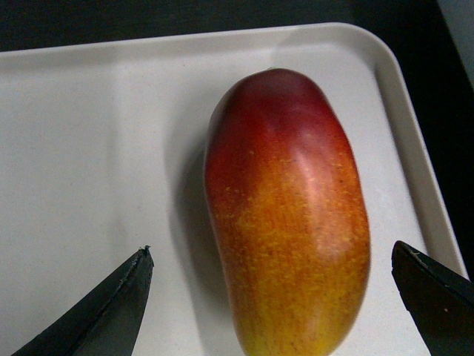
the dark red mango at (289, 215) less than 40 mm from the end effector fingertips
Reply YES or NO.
YES.
